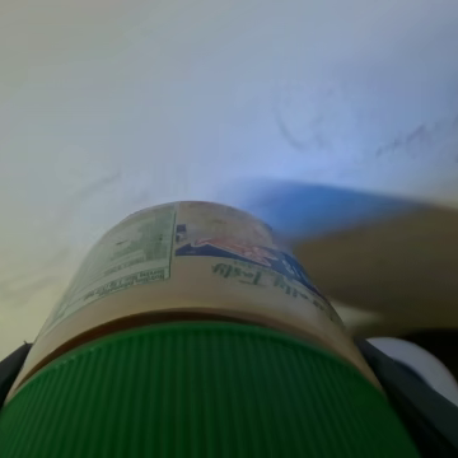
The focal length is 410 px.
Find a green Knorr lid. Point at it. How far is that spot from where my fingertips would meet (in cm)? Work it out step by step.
Where the fingertips would meet: pixel (186, 378), depth ≈ 9.5 cm
Green Knorr lid: pixel (188, 388), depth ≈ 5.2 cm
Forward = object depth − fingertip depth = 5.2 − 9.5 = -4.3 cm
Right of the fingertips ≈ 0.0 cm
Down from the fingertips ≈ -1.5 cm
Distance = √(forward² + right² + down²) = √((-4.3)² + 0.0² + (-1.5)²) = 4.6 cm
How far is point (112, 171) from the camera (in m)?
0.149
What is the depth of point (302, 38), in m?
0.100
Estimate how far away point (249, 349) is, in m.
0.057
